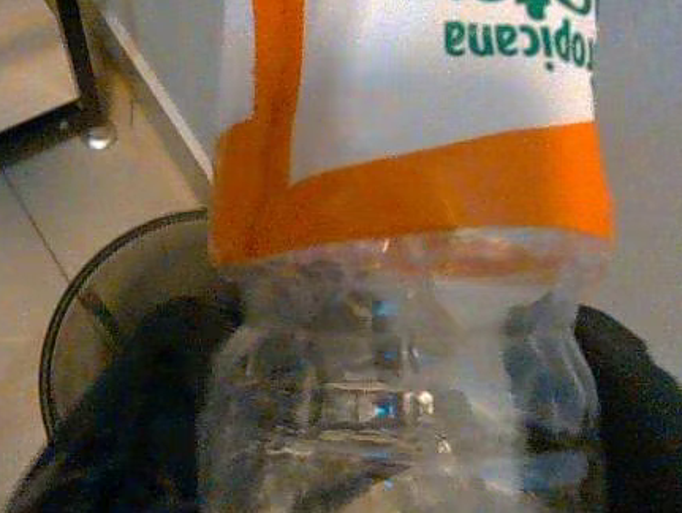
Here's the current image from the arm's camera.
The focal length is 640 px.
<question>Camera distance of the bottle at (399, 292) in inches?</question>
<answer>2.7 inches</answer>
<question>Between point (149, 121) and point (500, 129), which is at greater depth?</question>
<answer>Point (149, 121)</answer>
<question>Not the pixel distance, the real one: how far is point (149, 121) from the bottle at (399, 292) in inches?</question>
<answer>32.5 inches</answer>
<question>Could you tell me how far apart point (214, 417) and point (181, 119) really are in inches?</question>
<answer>26.1 inches</answer>
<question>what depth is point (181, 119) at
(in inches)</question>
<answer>27.5 inches</answer>
